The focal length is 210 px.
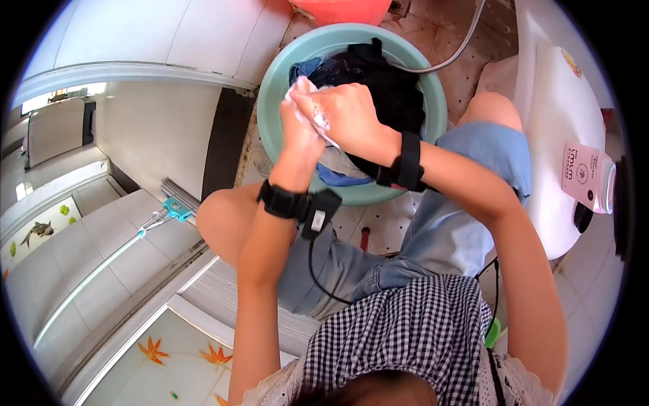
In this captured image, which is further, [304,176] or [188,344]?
[188,344]

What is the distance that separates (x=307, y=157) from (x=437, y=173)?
5.90 inches

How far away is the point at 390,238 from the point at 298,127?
61.3cm

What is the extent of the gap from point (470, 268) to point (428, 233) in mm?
108

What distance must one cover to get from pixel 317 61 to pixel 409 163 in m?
0.465

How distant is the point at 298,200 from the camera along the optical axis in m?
0.254

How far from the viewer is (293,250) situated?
1.090ft

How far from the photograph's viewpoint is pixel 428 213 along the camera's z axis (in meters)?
0.343

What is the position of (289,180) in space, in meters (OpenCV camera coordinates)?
(-0.028, -0.033, 0.240)

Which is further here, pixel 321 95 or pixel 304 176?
pixel 304 176

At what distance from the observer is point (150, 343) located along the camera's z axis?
34.5 centimetres

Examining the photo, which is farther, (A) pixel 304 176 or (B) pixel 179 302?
(B) pixel 179 302

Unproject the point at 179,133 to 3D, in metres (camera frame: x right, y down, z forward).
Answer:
(-0.622, -0.347, 0.773)

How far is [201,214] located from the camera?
31.2 centimetres

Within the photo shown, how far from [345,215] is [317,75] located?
0.476 m

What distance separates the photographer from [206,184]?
816mm

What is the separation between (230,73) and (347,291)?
1.999 feet

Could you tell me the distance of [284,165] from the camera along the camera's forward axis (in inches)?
9.13

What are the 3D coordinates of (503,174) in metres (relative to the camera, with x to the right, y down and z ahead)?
(0.247, -0.044, 0.180)

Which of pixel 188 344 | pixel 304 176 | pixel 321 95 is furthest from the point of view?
pixel 188 344

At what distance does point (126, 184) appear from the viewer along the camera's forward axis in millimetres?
1007

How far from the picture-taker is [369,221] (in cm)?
72.0

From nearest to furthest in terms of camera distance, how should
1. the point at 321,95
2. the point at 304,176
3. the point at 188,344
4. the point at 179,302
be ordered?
the point at 321,95, the point at 304,176, the point at 188,344, the point at 179,302
